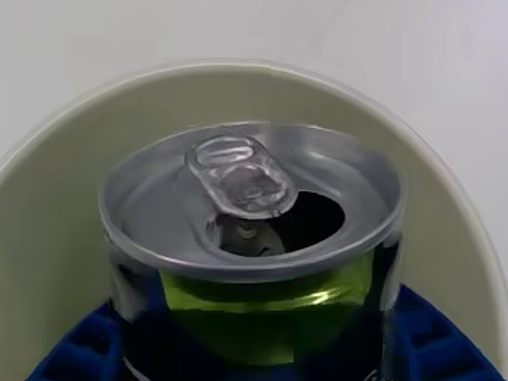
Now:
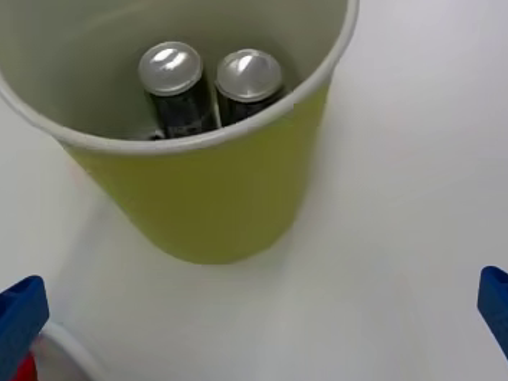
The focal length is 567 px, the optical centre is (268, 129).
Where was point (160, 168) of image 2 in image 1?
out of view
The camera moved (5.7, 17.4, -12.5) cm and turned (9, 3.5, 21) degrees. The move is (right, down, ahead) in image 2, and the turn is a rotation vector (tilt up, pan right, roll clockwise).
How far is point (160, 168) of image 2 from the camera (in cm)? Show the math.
Match in image 1: out of view, so can't triangulate
Depth ≈ 27.7 cm
